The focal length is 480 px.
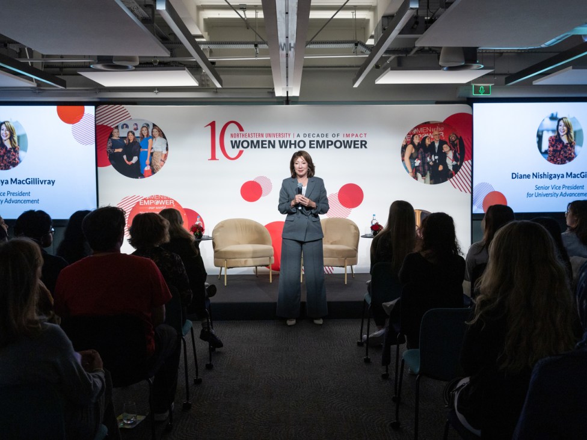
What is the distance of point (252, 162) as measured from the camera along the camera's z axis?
747 cm

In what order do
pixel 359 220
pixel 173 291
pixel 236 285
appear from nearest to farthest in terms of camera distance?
pixel 173 291, pixel 236 285, pixel 359 220

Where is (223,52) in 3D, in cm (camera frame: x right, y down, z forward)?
(-113, -270, 774)

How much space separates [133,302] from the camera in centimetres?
225

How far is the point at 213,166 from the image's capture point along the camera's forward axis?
7.46m

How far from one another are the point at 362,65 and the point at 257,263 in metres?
2.94

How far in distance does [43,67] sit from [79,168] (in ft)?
6.00

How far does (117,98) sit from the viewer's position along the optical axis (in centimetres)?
773

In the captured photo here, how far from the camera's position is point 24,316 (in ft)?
4.86

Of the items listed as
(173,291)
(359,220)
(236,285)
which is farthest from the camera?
(359,220)

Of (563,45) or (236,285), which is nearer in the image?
(236,285)

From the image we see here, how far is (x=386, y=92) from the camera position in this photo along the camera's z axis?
7962mm

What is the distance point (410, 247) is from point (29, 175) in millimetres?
6219

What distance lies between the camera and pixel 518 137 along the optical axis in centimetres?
766

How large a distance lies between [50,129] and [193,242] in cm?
491

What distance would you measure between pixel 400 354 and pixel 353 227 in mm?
3005

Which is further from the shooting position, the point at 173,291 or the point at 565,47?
the point at 565,47

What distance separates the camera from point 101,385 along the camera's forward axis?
1.75 metres

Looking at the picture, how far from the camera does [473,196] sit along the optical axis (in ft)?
24.9

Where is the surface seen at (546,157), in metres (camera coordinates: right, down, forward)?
(3.99, -0.98, 7.70)

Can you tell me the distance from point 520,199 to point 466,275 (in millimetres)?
4454

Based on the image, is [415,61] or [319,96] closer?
[415,61]

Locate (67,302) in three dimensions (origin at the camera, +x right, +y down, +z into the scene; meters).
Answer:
(-1.06, 0.39, 2.23)
